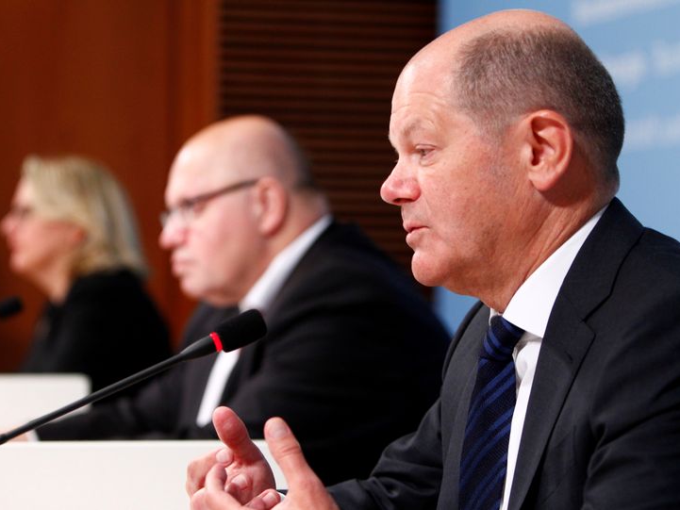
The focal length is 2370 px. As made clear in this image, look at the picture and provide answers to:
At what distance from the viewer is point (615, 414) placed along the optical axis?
8.90ft

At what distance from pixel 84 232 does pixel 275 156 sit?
321 centimetres

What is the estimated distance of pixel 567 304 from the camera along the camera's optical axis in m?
3.01

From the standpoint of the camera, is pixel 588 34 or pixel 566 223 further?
pixel 588 34

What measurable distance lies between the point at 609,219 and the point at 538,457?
0.40 meters

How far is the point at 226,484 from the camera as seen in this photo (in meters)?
3.42

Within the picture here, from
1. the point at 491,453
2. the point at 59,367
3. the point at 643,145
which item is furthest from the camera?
the point at 59,367

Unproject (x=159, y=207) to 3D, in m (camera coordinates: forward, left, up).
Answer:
(12.13, 0.92, 0.24)

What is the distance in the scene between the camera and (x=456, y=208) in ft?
10.7

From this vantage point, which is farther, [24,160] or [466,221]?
[24,160]

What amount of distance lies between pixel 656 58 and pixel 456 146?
7.43 feet

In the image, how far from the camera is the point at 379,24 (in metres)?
10.2

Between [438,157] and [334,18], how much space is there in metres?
7.01

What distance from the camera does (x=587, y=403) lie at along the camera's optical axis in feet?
9.23

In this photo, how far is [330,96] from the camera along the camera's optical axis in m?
10.3

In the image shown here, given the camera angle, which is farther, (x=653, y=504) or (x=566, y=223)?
(x=566, y=223)

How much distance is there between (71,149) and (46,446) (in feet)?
26.5

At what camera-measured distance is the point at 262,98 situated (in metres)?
10.2

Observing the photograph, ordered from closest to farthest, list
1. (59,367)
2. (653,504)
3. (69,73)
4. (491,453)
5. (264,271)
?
(653,504) → (491,453) → (264,271) → (59,367) → (69,73)

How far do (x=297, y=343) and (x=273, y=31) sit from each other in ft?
15.2

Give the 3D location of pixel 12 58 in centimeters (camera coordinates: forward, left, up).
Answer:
(1192, 165, 99)

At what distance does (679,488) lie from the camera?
258 cm

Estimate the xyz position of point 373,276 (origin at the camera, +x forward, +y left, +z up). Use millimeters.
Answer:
(5887, -82, -54)
